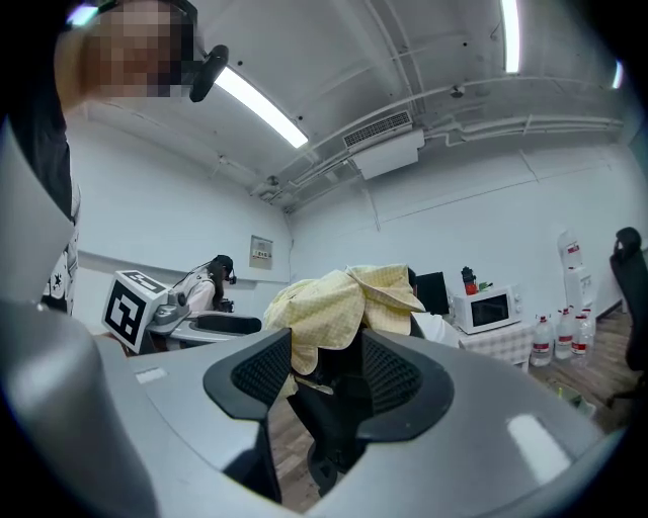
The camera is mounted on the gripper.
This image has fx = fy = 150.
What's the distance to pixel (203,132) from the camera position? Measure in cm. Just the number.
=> 145.5
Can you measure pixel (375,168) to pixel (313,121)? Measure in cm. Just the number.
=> 112.2
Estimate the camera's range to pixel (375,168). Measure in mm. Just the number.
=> 2040
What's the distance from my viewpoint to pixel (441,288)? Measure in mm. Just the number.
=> 1206
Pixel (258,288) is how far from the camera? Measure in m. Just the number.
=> 2.409
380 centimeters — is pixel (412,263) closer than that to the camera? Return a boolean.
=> true
